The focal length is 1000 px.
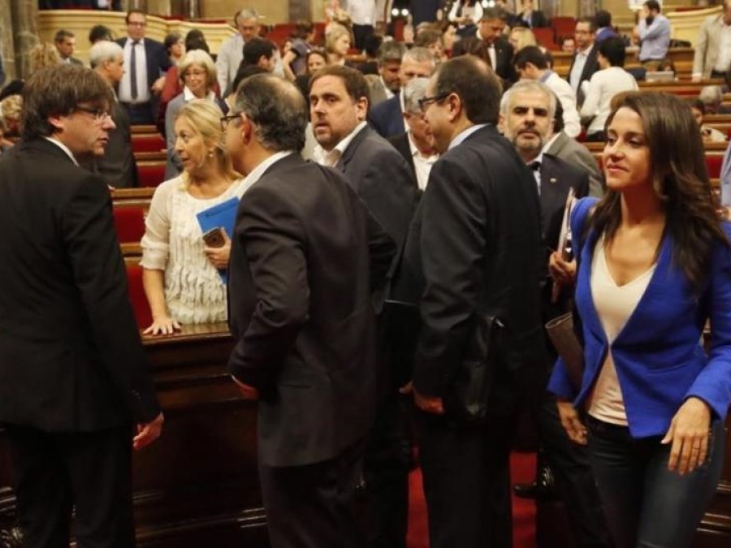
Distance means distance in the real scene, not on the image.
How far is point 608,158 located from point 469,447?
916mm

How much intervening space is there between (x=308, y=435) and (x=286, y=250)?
1.42 feet

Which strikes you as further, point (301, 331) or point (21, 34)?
point (21, 34)

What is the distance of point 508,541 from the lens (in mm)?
2747

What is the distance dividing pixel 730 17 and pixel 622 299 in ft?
33.7

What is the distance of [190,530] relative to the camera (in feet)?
10.6

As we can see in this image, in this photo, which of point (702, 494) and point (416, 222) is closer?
point (702, 494)

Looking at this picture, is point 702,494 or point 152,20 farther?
point 152,20

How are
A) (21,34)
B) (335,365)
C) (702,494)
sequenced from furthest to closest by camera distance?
1. (21,34)
2. (335,365)
3. (702,494)

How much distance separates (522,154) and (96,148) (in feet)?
5.17

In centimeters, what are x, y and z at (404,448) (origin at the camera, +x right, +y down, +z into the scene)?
(13, 57, 327)

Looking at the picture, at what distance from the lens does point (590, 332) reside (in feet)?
7.02

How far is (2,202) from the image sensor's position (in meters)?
2.36

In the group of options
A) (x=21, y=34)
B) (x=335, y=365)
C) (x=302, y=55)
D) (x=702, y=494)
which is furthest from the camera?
(x=21, y=34)

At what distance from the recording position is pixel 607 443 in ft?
6.86

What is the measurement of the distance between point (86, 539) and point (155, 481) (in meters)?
0.73

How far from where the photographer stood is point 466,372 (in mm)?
2467

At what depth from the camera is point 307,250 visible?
2.28 metres

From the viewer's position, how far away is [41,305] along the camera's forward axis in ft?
7.74

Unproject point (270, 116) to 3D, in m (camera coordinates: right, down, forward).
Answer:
(-0.23, -0.38, 2.38)

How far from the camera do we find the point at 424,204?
2557mm

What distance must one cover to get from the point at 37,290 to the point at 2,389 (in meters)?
0.27

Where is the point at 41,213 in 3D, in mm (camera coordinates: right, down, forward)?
(-753, -141, 2319)
